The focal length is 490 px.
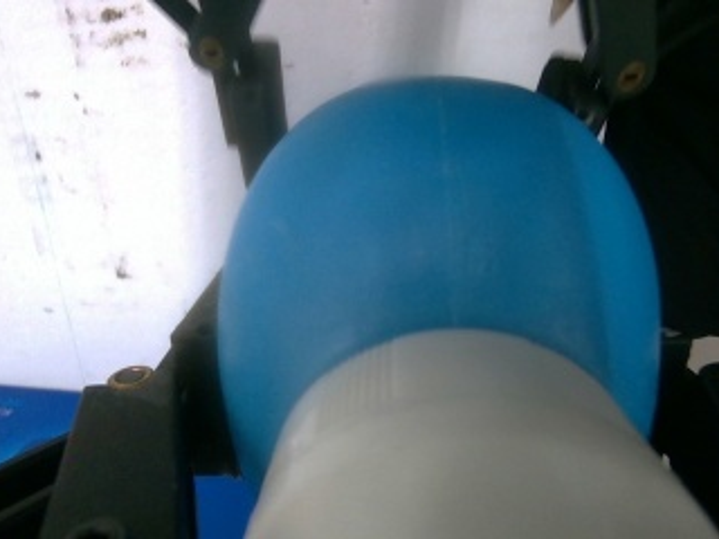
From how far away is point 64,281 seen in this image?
287mm

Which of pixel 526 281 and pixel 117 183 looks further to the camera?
pixel 117 183

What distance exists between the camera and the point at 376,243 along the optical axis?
3.07 inches

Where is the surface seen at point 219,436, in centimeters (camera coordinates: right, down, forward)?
(-2.7, 3.2, 9.3)

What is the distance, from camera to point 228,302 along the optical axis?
0.295ft

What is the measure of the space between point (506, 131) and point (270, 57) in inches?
2.02

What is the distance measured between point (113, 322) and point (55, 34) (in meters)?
0.158

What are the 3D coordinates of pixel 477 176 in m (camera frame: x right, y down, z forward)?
(0.019, -0.015, 0.079)

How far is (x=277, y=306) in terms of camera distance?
0.083 meters

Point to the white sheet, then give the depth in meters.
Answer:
(16, 203), 0.272 meters

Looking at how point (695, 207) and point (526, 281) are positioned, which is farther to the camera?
point (695, 207)

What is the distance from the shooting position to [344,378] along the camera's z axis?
6.9 centimetres

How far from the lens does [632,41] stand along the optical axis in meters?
0.096

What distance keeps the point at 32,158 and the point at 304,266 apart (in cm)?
25.3

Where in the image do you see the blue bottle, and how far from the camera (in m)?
[443, 245], 0.076 m

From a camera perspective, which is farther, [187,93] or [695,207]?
[695,207]

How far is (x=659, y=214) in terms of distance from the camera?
33.7cm

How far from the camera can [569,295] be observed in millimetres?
76

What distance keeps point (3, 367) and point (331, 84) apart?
0.911 ft
